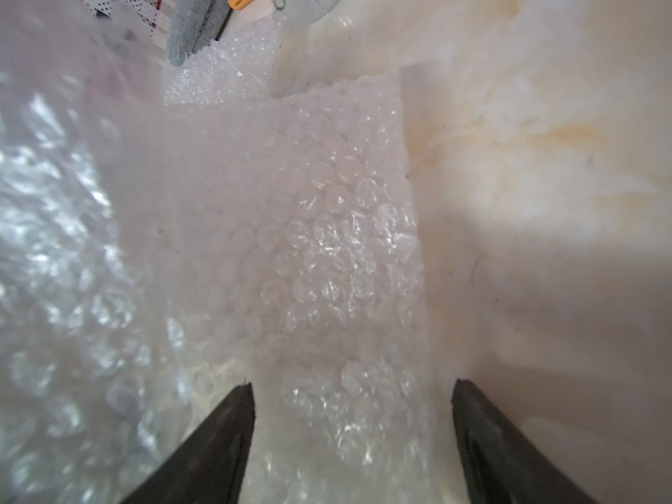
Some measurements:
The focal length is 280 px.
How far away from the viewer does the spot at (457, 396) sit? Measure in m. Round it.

0.09 metres

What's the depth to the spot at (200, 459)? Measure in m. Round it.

0.07 metres

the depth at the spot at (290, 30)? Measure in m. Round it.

0.21 metres

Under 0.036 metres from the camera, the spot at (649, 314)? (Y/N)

N

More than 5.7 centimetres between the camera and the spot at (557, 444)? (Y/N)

Y

